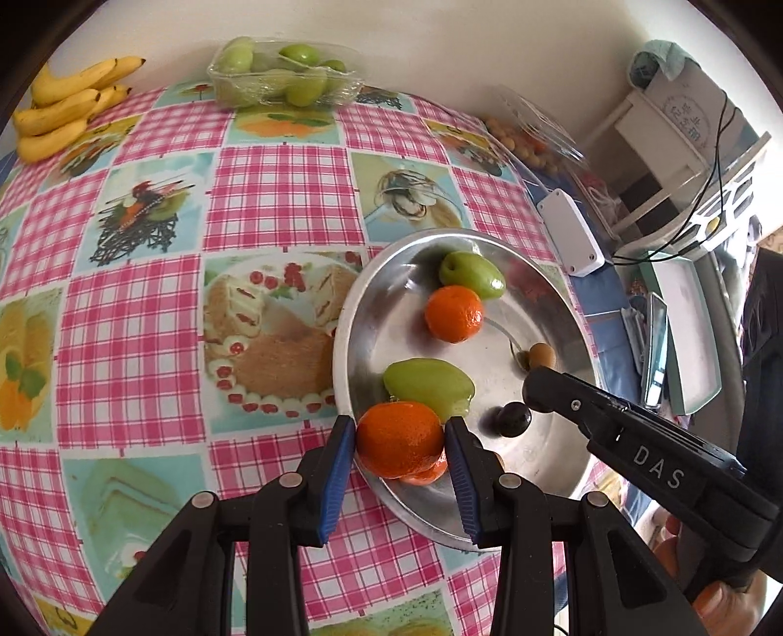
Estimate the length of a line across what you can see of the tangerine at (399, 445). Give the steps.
Real span ≈ 3.2 cm
Edges: (397, 401), (402, 479)
Span in pixels = √((402 - 397)² + (479 - 401)²) = 78 px
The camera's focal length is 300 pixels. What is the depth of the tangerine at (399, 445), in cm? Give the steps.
Depth = focal length × real span / span in pixels = 300 × 3.2 / 78 = 12.3 cm
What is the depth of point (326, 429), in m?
0.171
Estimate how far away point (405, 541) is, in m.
0.163
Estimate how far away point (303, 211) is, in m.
0.213
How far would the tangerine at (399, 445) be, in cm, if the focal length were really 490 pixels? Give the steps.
Depth = focal length × real span / span in pixels = 490 × 3.2 / 78 = 20.1 cm
